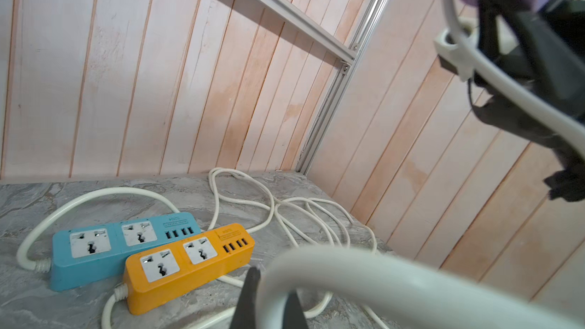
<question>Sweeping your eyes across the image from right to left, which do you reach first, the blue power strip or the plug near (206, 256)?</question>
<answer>The plug.</answer>
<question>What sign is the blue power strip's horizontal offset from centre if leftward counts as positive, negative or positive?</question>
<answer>Positive.</answer>
